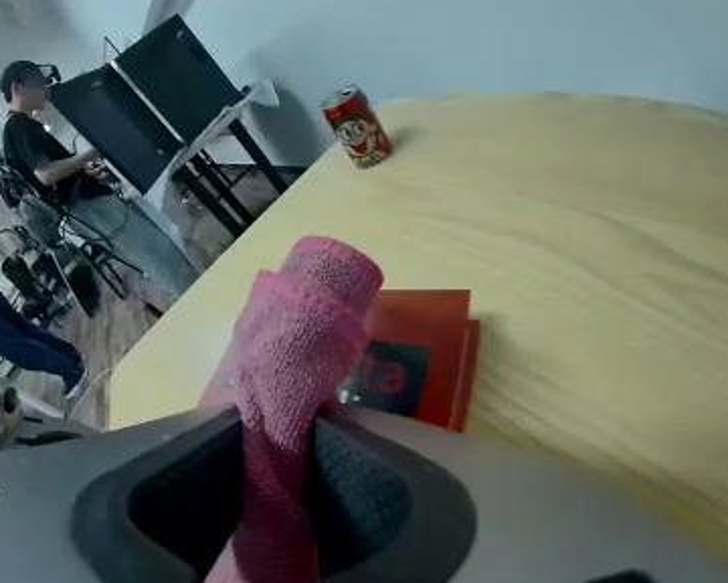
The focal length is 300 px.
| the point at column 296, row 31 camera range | 97.6 cm |
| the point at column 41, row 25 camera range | 142.6 cm |
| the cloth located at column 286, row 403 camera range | 9.1 cm |
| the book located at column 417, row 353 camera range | 16.1 cm |
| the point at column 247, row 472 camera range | 8.7 cm |
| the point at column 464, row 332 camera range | 15.7 cm |
